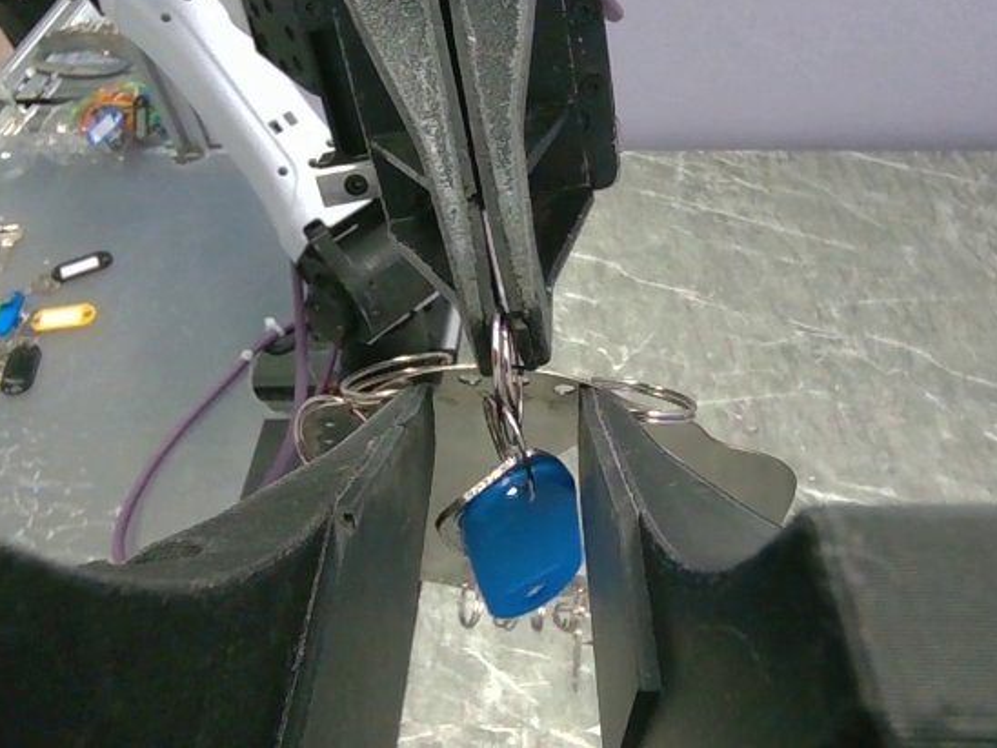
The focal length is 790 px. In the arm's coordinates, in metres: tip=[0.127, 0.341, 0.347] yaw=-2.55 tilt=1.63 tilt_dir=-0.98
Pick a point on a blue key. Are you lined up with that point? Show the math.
Blue key: pixel (521, 534)
Where the gripper would land if it went straight down: (507, 406)
Offset right in the image ≈ 0.002 m
Offset up in the image ≈ -0.023 m
Image right, in the arm's axes = (cos(yaw), sin(yaw)) = (cos(-2.55), sin(-2.55)) = (-0.830, -0.558)
Image up, in the arm's axes = (-sin(yaw), cos(yaw)) = (0.558, -0.830)
Move = offset right × image right + offset up × image up = 0.002 × (-0.830, -0.558) + (-0.023) × (0.558, -0.830) = (-0.014, 0.018) m
Target = tip + move = (0.127, 0.341) + (-0.014, 0.018) = (0.113, 0.359) m
Distance to move = √((-0.014)² + 0.018²) = 0.023 m
Lined up (within 0.02 m)? 0.023 ≥ 0.02, so no
